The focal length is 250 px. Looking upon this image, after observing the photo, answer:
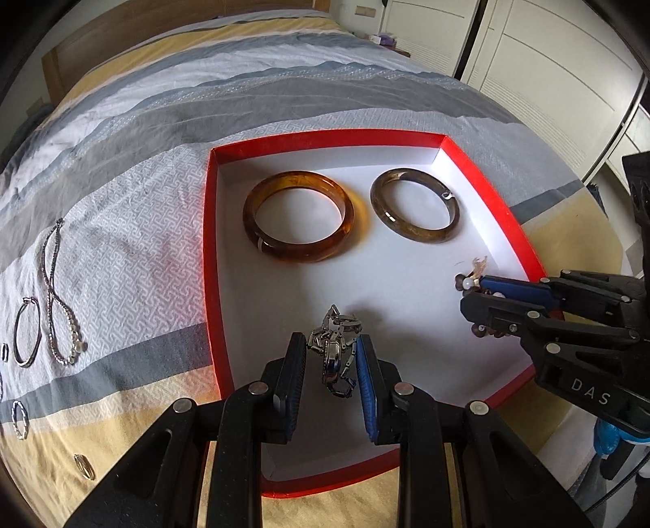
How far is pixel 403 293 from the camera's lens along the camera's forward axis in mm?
151

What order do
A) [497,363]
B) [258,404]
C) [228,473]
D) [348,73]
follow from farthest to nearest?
[348,73] > [497,363] > [258,404] > [228,473]

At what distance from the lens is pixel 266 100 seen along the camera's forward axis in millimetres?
256

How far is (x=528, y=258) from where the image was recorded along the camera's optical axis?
0.463ft

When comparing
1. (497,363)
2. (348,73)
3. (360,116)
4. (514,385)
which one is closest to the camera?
(514,385)

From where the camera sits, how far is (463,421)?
63 millimetres

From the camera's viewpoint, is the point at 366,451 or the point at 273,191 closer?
the point at 366,451

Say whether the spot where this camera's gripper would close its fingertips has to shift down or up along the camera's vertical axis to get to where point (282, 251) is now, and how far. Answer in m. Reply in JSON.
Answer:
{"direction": "up", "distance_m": 0.050}

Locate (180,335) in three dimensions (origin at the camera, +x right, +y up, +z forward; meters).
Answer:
(-0.081, -0.032, 0.117)

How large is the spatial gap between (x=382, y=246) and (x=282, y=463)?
0.14m

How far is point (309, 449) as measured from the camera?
0.10 meters

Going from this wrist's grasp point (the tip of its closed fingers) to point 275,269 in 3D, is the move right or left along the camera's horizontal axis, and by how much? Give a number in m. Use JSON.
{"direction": "left", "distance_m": 0.032}

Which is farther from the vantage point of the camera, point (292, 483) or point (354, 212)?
point (354, 212)

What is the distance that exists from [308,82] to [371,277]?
1.108 feet

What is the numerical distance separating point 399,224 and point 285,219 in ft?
0.26

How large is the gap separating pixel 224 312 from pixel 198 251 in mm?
52

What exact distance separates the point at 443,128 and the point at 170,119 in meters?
0.35

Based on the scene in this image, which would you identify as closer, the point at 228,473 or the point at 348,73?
the point at 228,473

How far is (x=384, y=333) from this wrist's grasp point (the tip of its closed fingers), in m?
0.03

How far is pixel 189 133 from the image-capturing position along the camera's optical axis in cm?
20.5

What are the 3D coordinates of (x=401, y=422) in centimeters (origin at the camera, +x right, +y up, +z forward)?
(2.3, -4.6, 6.8)

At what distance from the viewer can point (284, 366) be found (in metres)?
0.09

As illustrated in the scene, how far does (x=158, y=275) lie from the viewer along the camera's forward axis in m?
0.13

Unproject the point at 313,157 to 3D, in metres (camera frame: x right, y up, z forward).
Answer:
(-0.013, 0.094, 0.181)

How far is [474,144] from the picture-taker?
25.9 centimetres

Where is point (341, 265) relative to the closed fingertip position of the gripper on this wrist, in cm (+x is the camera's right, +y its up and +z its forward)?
(0.8, 4.2, 2.5)

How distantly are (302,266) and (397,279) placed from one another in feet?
0.20
